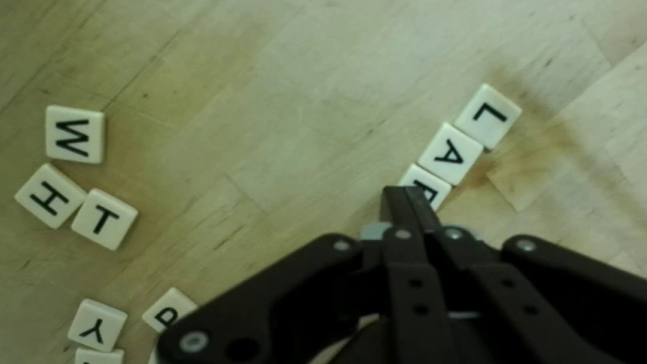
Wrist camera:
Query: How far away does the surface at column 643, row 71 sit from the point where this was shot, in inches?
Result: 6.5
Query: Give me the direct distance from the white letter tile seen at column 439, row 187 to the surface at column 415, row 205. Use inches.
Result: 1.1
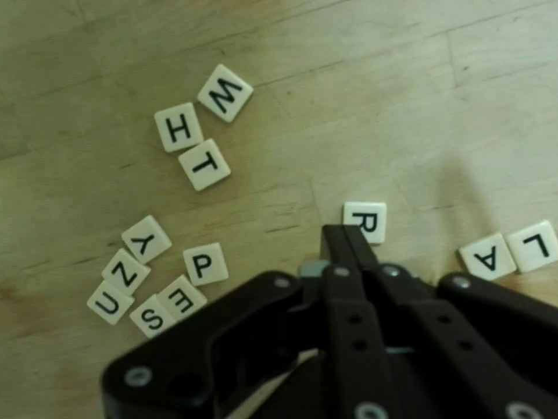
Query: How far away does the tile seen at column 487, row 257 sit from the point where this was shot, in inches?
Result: 7.6
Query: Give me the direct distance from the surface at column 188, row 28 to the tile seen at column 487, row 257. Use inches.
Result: 6.6
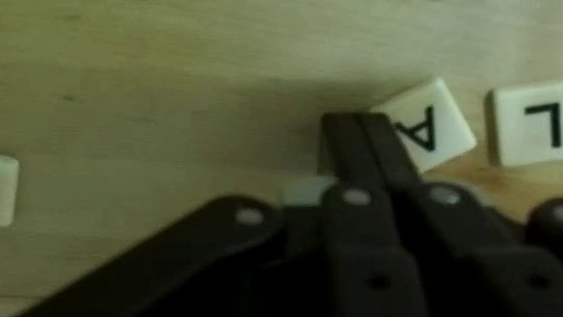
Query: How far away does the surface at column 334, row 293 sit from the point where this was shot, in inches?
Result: 3.8
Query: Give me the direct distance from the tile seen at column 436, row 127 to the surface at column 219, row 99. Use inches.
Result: 1.9
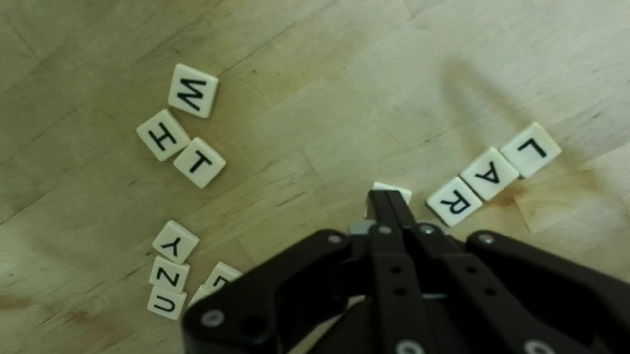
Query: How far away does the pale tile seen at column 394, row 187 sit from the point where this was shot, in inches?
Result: 6.8
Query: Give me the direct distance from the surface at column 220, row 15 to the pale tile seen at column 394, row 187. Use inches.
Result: 4.2
